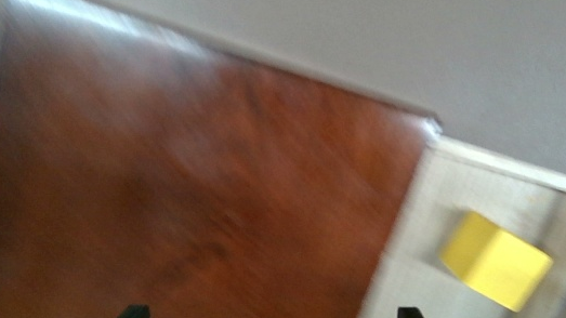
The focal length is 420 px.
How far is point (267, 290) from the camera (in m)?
0.263
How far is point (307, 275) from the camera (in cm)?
26.1
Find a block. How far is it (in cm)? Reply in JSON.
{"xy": [495, 261], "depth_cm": 30.5}
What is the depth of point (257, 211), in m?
0.254
